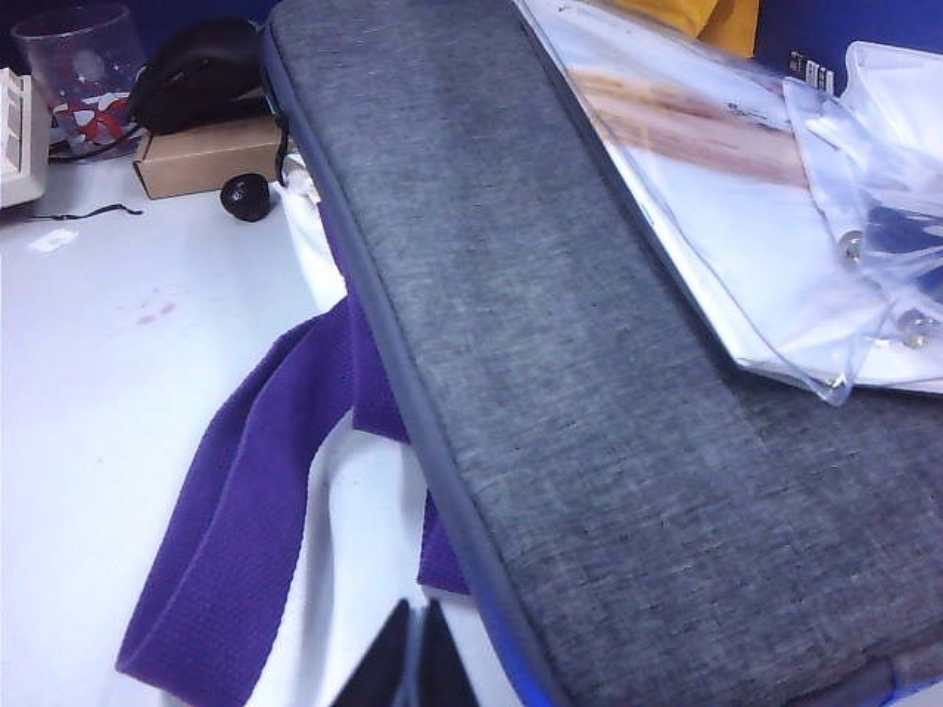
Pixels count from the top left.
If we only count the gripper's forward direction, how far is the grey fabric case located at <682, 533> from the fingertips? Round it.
Roughly 4 cm ahead of the tips.
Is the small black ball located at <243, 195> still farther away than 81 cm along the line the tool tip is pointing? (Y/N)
N.
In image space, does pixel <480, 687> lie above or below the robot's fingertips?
Pixel <480, 687> appears below the robot's fingertips in the shot.
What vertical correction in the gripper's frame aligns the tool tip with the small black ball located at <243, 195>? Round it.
The up/down offset of the small black ball located at <243, 195> from the tool axis, in the gripper's frame, is 5 cm down.
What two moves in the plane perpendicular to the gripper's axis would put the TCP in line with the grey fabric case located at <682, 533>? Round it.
You'd move 5 cm to the right and 3 cm down.
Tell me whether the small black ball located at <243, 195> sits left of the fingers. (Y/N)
Y.
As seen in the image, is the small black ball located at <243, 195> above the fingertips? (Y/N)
Y.
